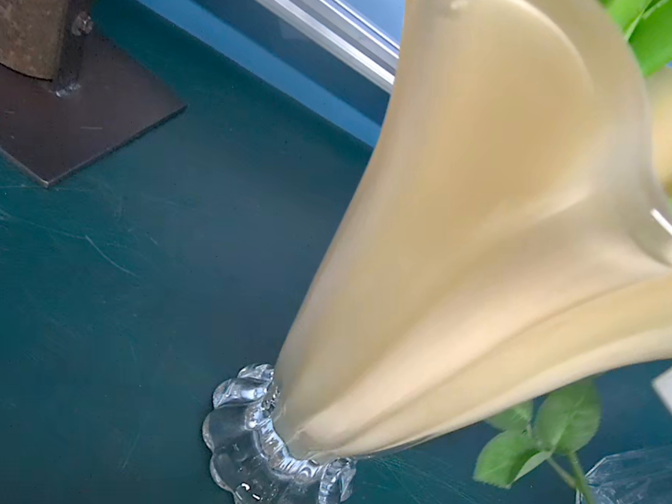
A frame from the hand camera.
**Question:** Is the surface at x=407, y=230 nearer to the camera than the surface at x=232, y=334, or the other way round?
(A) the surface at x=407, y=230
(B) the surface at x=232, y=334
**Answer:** A

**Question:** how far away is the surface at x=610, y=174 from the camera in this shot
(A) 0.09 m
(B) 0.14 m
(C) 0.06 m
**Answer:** A

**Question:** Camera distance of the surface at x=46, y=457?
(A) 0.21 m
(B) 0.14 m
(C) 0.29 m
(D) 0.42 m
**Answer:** A

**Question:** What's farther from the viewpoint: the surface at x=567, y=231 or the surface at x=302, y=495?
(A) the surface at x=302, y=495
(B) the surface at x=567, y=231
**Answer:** A

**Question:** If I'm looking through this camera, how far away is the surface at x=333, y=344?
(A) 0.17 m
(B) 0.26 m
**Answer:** A

